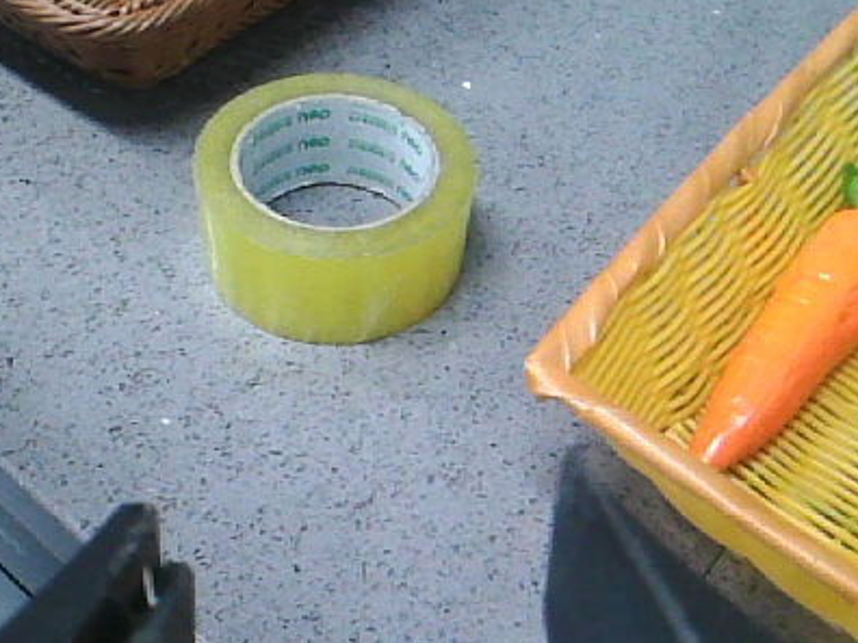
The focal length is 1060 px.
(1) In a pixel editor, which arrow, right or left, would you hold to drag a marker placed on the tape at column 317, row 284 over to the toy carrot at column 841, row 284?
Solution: Right
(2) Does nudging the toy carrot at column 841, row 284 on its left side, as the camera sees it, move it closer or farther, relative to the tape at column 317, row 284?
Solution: Farther
